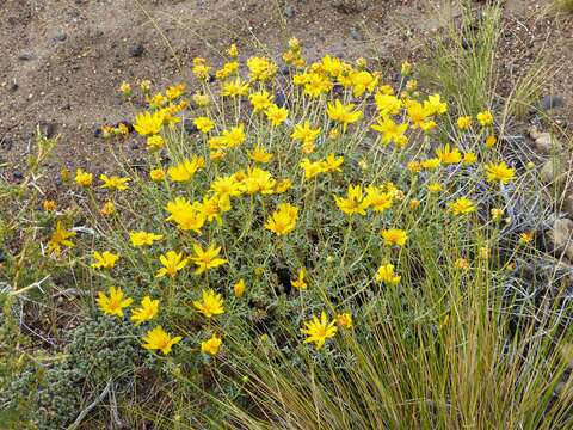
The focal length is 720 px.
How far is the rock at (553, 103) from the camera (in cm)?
348.2
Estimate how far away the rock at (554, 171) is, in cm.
306.2
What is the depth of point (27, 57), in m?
3.910
